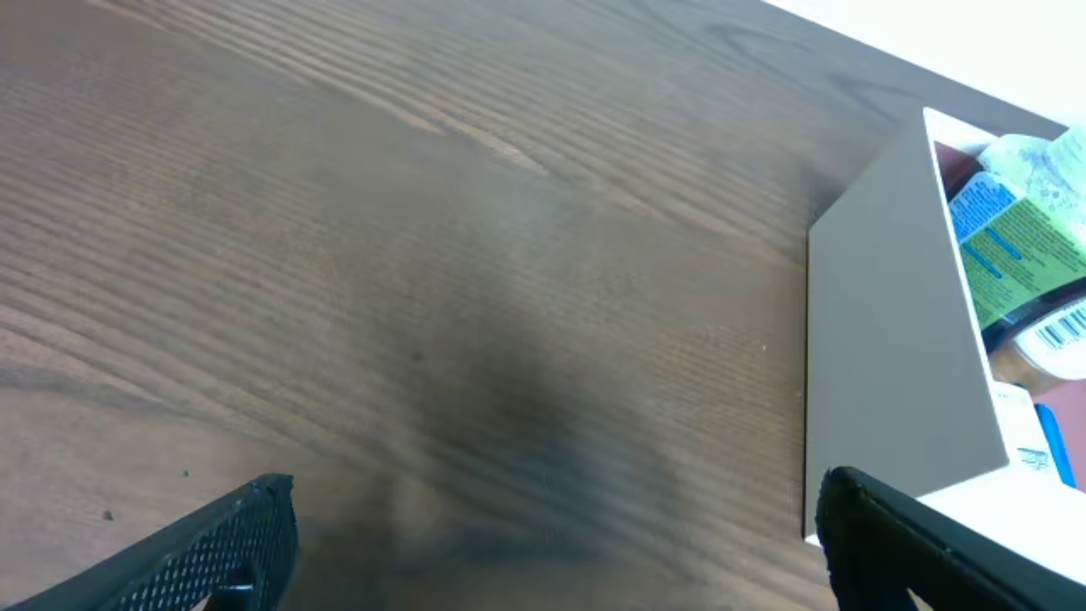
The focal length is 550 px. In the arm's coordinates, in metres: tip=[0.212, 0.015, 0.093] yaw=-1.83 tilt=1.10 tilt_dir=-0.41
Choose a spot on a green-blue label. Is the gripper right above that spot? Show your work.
Green-blue label: pixel (1010, 238)
Where the gripper would land: (454, 591)
Gap right in the image ≈ 0.211 m
Gap up in the image ≈ 0.132 m
Image right, in the arm's axes = (cos(yaw), sin(yaw)) = (cos(-1.83), sin(-1.83)) = (-0.256, -0.967)
Image up, in the arm's axes = (-sin(yaw), cos(yaw)) = (0.967, -0.256)
Move = gap right × image right + gap up × image up = 0.211 × (-0.256, -0.967) + 0.132 × (0.967, -0.256) = (0.074, -0.238) m
Goal = tip + move = (0.212, 0.015) + (0.074, -0.238) = (0.286, -0.223) m
Length of the move = √(0.074² + (-0.238)²) = 0.249 m
Lined up (within 0.02 m)? 0.249 ≥ 0.02, so no
